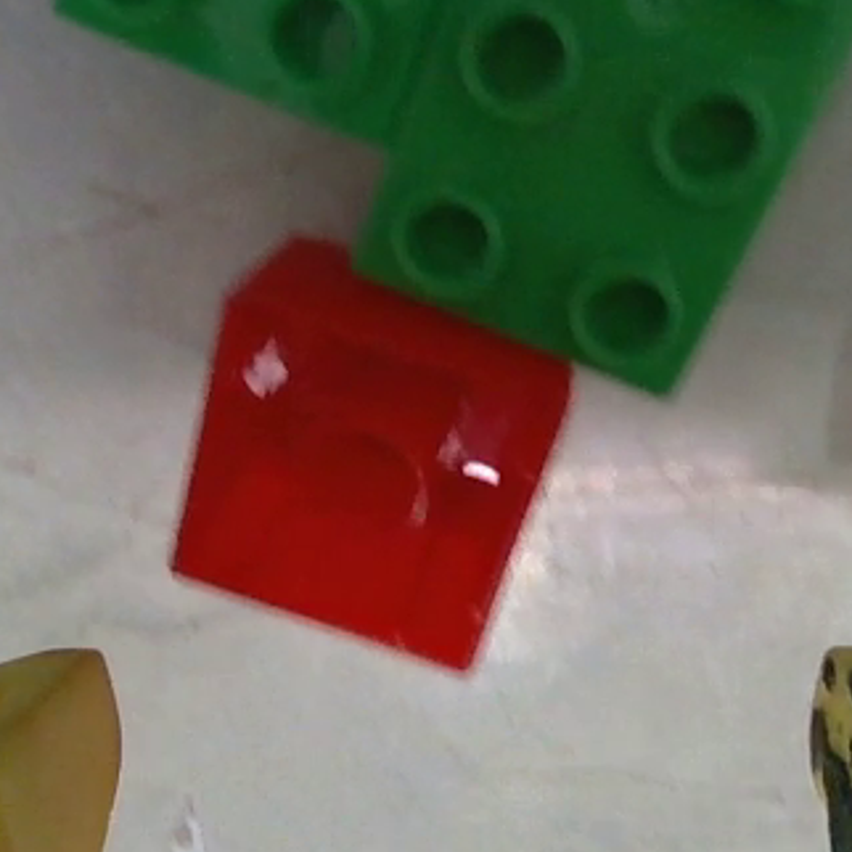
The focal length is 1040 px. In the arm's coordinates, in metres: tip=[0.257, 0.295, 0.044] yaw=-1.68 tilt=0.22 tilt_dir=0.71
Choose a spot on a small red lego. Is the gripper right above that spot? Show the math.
Small red lego: at (377, 451)
Where the gripper would land: (474, 651)
Error right in the picture ≈ -0.009 m
Error up in the picture ≈ 0.020 m
Picture right, in the arm's axes = (cos(yaw), sin(yaw)) = (cos(-1.68), sin(-1.68)) = (-0.109, -0.994)
Picture up, in the arm's axes = (-sin(yaw), cos(yaw)) = (0.994, -0.109)
Move = error right × picture right + error up × picture up = -0.009 × (-0.109, -0.994) + 0.020 × (0.994, -0.109) = (0.021, 0.007) m
New position = tip + move = (0.257, 0.295) + (0.021, 0.007) = (0.278, 0.302) m
Length of the move = √(0.021² + 0.007²) = 0.022 m
Lined up (within 0.02 m)? 0.022 ≥ 0.02, so no
